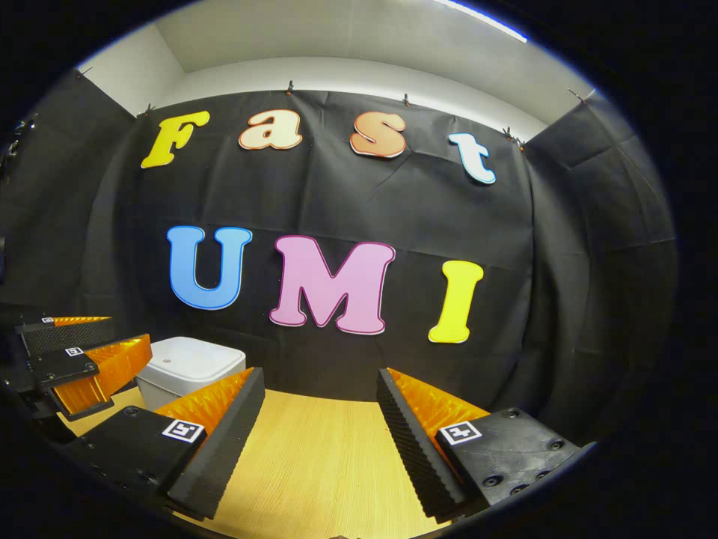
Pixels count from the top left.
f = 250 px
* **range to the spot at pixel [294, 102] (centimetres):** 69.8
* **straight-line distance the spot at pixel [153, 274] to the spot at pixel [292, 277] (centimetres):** 50.5
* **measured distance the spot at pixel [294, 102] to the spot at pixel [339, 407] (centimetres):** 129.5
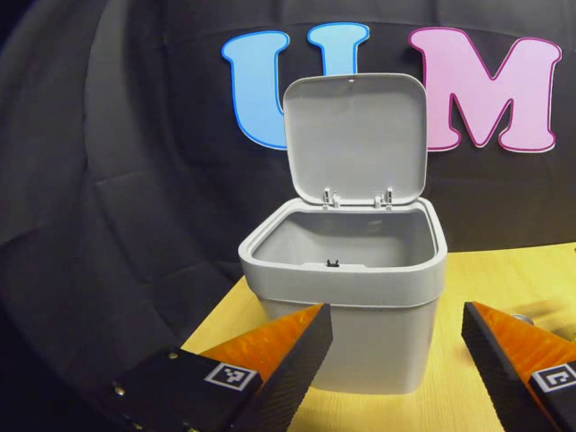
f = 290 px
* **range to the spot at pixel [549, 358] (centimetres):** 5.8
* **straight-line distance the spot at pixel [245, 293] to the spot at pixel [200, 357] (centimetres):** 59.2
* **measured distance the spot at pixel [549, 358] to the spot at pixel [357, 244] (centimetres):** 39.9
